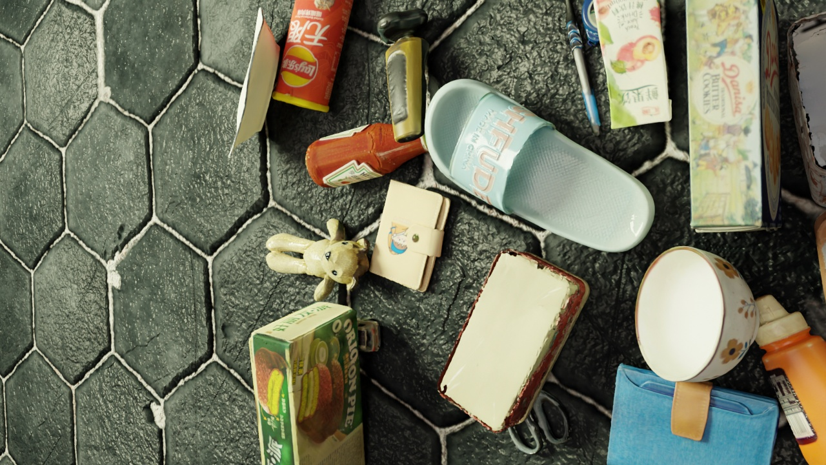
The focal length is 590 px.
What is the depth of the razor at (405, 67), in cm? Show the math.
Edge pixels: (402, 10), (402, 142)
Actual size across the line of sight ≈ 14.3 cm
Size in pixels = 142 - 10 = 132 px
Depth = focal length × actual size / size in pixels = 590 × 14.3 / 132 = 63.9 cm
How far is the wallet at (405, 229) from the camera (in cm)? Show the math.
Edge pixels: (424, 189), (398, 283)
Actual size across the line of sight ≈ 11.4 cm
Size in pixels = √((424 - 398)² + (283 - 189)²) = 98 px
Depth = focal length × actual size / size in pixels = 590 × 11.4 / 98 = 68.6 cm
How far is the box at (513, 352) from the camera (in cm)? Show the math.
Edge pixels: (551, 264), (472, 418)
Actual size across the line of sight ≈ 17.2 cm
Size in pixels = √((551 - 472)² + (418 - 264)²) = 173 px
Depth = focal length × actual size / size in pixels = 590 × 17.2 / 173 = 58.7 cm
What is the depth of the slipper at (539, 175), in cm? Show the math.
Edge pixels: (428, 104), (642, 240)
Actual size across the line of sight ≈ 24.4 cm
Size in pixels = √((642 - 428)² + (240 - 104)²) = 254 px
Depth = focal length × actual size / size in pixels = 590 × 24.4 / 254 = 56.7 cm
